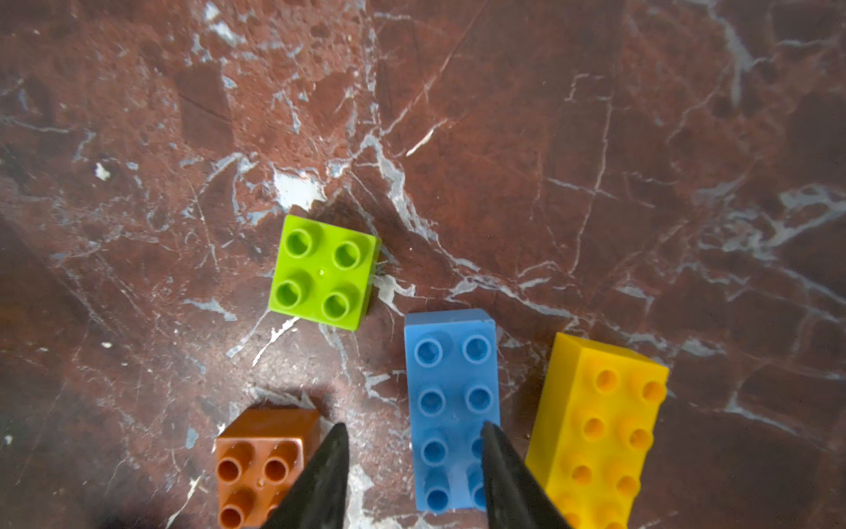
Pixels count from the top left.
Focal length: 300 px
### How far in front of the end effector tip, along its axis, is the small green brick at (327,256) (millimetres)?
29 mm

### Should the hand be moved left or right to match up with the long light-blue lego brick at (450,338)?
right

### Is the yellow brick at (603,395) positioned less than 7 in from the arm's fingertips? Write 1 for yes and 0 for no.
1

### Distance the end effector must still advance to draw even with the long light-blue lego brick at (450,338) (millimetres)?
19 mm

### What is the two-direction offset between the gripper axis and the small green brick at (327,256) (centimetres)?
left by 3.0 cm, up by 4.6 cm

